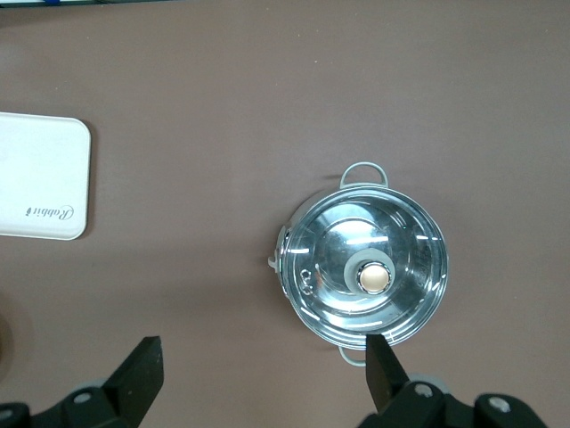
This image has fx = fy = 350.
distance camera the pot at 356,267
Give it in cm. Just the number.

46.3

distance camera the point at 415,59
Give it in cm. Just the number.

60.7

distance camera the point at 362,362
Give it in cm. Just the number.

62.8

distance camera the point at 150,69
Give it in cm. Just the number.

61.1

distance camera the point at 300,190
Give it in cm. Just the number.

62.2

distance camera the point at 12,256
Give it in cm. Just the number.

63.1

